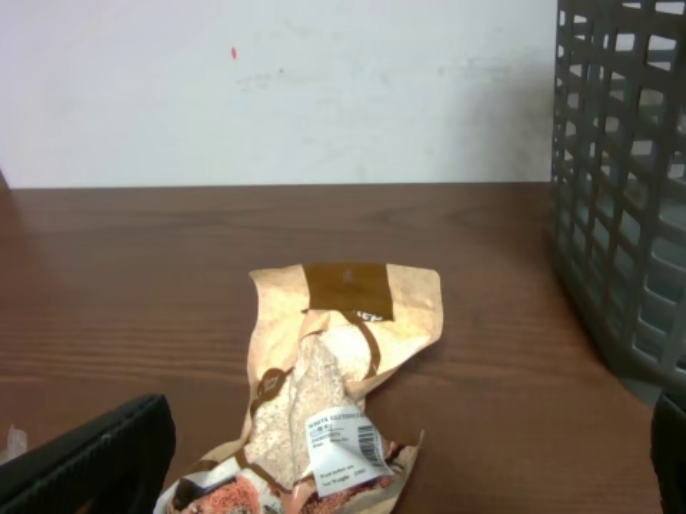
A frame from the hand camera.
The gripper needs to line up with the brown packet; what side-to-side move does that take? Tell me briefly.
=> Relative to the jaws, the side-to-side position of the brown packet is 3.0 cm left.
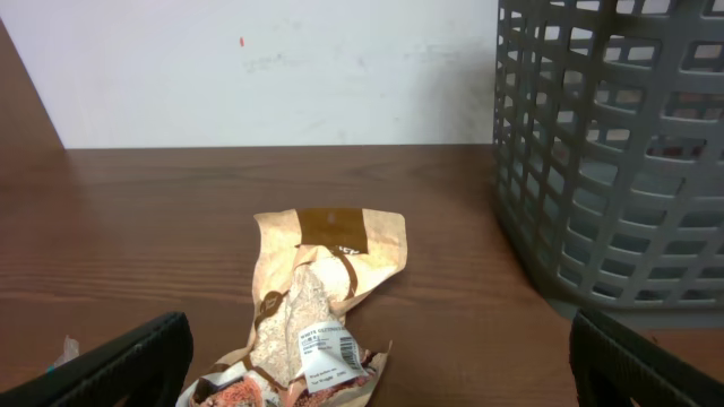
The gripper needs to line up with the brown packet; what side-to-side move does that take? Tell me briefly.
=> Relative to the jaws, the side-to-side position of the brown packet is 2.4 cm left.
